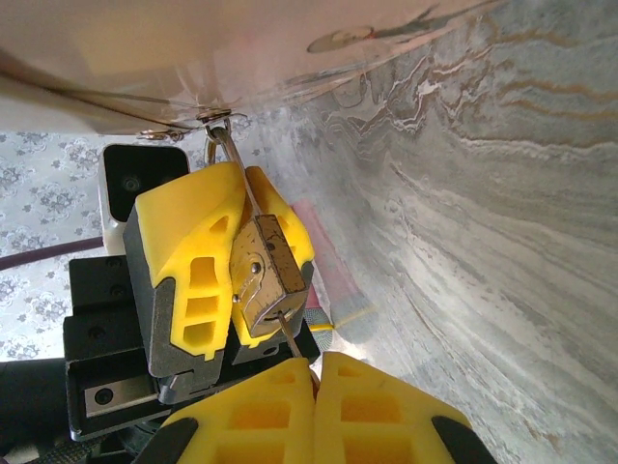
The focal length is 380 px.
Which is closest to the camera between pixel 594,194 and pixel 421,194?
pixel 594,194
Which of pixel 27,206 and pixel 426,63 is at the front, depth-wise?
pixel 426,63
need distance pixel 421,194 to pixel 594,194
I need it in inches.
2.4 in
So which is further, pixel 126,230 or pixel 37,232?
pixel 37,232
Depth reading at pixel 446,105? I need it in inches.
3.6 in
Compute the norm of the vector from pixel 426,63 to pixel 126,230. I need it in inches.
4.4 in
